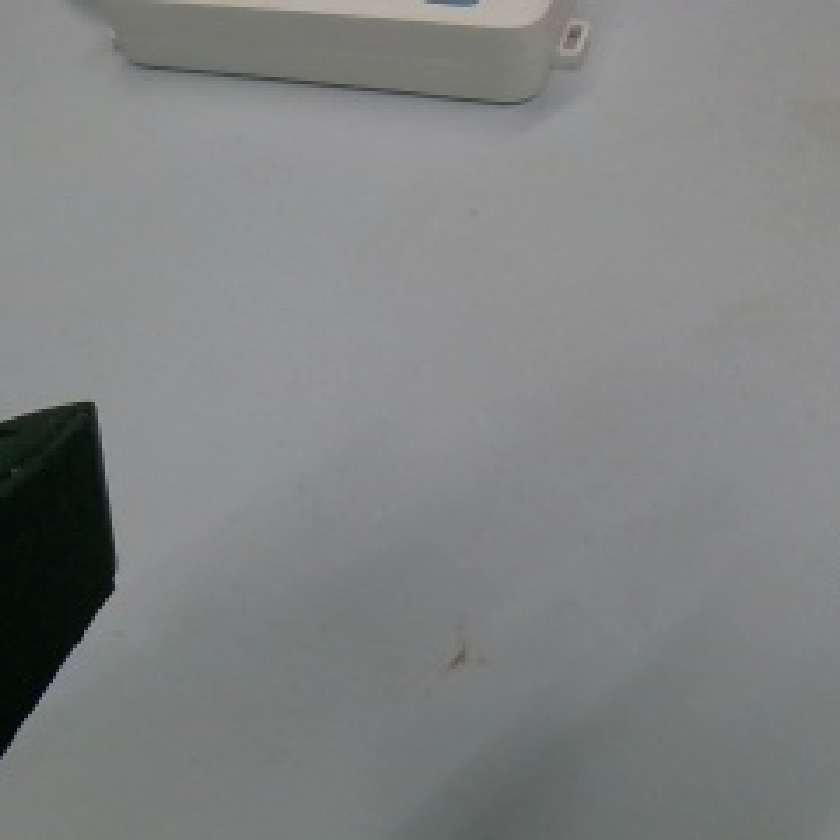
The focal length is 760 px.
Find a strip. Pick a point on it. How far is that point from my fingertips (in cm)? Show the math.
Where the fingertips would meet: at (488, 470), depth ≈ 11.4 cm
Strip: at (337, 43), depth ≈ 25.4 cm
Ahead = object depth − fingertip depth = 25.4 − 11.4 = 14.0 cm
Right of the fingertips ≈ -3.8 cm
Down from the fingertips ≈ -13.4 cm
Distance = √(ahead² + right² + down²) = √(14.0² + (-3.8)² + (-13.4)²) = 19.7 cm
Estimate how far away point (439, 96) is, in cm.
25.9
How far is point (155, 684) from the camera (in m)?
0.16
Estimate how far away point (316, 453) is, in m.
0.19
